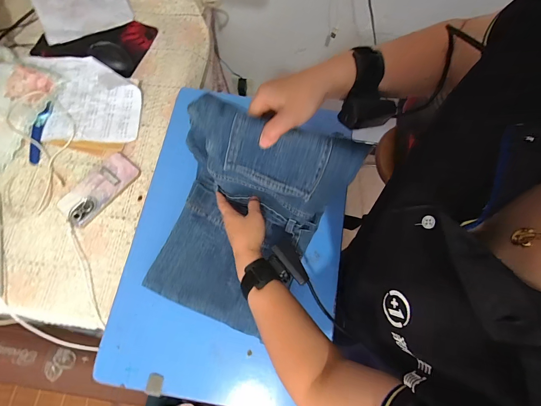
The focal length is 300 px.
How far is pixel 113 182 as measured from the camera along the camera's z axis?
0.623m

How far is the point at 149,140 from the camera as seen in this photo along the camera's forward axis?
2.170 feet

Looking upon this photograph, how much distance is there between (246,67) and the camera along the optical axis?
104.2 cm

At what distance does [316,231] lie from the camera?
564 mm

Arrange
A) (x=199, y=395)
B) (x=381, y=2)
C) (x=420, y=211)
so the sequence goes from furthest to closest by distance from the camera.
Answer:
(x=381, y=2)
(x=199, y=395)
(x=420, y=211)

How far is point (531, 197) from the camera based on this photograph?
194 mm

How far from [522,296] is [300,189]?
28.6 cm

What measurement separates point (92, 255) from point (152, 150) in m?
0.245

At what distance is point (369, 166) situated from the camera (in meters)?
1.469

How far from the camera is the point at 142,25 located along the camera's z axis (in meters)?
0.767

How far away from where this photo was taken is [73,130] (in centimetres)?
66.6

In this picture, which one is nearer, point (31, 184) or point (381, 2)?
point (31, 184)

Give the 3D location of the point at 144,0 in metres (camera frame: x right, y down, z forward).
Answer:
(-0.327, -0.527, 0.777)

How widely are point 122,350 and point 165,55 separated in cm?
65.9

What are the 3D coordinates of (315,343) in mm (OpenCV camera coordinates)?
(50, 155, 330)

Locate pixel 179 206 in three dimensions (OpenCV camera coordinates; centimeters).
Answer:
(-19.4, 0.8, 64.1)

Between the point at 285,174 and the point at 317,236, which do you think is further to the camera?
the point at 317,236

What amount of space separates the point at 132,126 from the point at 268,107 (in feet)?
1.403

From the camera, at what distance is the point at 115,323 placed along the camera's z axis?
54.8 cm

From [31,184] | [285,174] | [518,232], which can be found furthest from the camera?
[31,184]

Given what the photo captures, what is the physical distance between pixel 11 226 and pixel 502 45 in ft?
2.642

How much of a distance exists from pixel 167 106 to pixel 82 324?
0.484m

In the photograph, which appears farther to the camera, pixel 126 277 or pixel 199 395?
pixel 126 277
